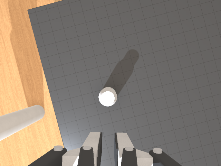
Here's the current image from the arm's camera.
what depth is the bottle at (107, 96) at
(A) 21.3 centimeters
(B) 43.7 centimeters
(B)
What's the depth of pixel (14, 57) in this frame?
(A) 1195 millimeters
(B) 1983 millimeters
(A)
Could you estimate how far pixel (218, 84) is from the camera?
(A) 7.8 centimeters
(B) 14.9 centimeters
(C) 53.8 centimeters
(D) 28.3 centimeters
(C)
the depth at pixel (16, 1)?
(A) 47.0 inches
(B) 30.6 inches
(A)
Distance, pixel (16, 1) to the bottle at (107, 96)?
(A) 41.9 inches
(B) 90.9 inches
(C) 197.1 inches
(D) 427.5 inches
(A)
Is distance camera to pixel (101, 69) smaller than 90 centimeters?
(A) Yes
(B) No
(A)
